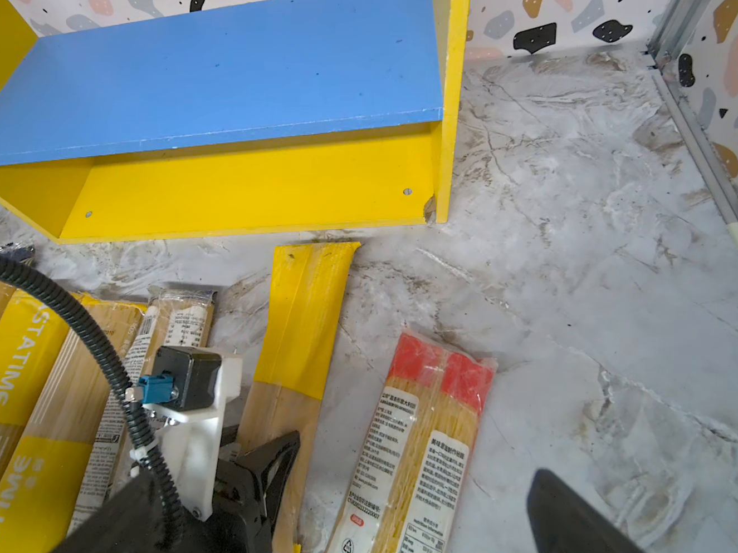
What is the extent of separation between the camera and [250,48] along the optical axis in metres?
0.376

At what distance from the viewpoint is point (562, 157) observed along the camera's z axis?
0.447m

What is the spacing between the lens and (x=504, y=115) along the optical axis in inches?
19.28

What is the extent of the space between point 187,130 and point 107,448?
27.4 centimetres

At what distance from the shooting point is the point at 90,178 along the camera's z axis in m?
0.512

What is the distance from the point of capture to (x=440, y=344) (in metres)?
0.347

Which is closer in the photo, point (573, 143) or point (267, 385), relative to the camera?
point (267, 385)

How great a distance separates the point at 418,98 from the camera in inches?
12.22

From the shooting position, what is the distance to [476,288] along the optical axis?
38.3cm

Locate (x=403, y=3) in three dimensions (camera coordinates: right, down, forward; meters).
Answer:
(0.033, -0.256, 0.377)

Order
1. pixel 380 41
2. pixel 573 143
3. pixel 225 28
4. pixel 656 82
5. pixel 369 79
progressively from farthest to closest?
pixel 656 82
pixel 573 143
pixel 225 28
pixel 380 41
pixel 369 79

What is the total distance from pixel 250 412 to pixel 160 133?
9.90 inches

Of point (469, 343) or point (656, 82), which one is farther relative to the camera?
point (656, 82)

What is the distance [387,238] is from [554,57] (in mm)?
354

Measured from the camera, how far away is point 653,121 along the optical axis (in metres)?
0.456

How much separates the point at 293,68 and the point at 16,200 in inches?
14.41

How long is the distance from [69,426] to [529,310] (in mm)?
446

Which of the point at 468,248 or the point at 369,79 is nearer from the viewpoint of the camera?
the point at 369,79

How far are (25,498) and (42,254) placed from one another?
0.992 ft

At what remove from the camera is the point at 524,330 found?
358 millimetres

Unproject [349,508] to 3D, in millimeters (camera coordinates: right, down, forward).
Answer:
(-16, 167, 287)

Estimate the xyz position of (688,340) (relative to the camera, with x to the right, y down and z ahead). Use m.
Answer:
(0.272, 0.051, 0.339)

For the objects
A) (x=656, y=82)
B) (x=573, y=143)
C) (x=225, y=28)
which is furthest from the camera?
(x=656, y=82)
